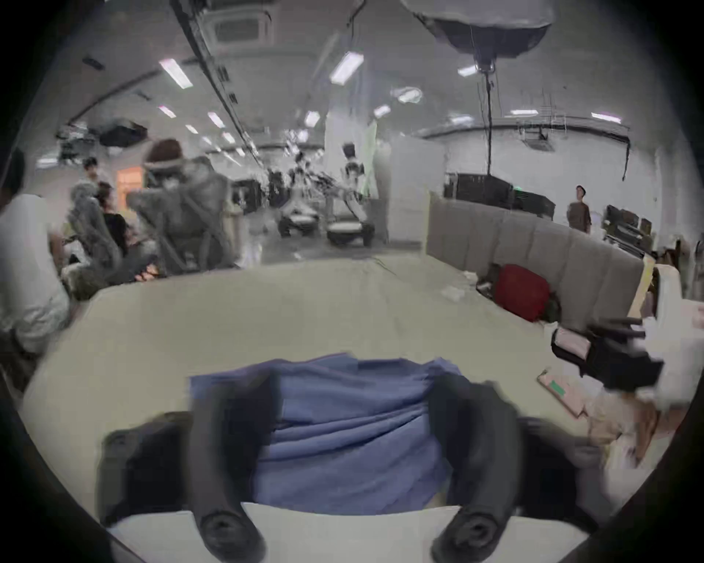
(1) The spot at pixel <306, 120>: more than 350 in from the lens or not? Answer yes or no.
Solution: no
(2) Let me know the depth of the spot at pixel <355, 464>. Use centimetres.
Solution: The spot at pixel <355, 464> sits about 22.4 cm away.
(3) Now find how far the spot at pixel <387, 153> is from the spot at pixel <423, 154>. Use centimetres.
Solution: roughly 57.4 cm
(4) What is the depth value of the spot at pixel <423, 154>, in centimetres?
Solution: About 274.8 cm.
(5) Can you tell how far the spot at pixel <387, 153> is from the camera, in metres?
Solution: 2.871 m.
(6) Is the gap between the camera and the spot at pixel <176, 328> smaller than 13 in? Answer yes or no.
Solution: no
